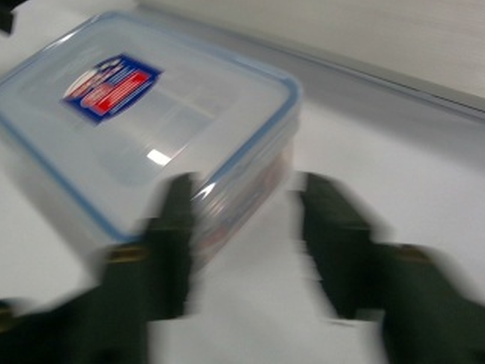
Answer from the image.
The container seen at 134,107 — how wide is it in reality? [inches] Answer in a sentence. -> The container seen at 134,107 is roughly 4.9 in across.
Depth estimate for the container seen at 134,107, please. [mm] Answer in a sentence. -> The camera sees the container seen at 134,107 at a depth of 184 mm.
